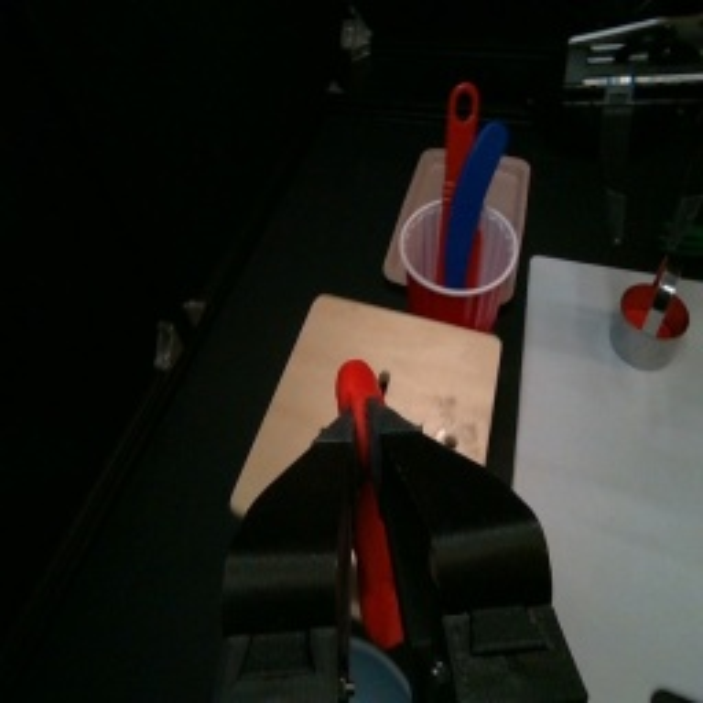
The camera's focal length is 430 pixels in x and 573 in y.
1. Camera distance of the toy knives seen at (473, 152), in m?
I'd estimate 0.341 m.
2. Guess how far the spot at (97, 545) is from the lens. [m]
0.397 m.
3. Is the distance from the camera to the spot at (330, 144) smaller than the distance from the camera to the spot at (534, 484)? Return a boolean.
false
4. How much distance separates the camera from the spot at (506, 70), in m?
It's about 0.733 m away.
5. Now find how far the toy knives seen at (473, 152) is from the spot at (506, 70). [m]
Looks like 0.492 m.
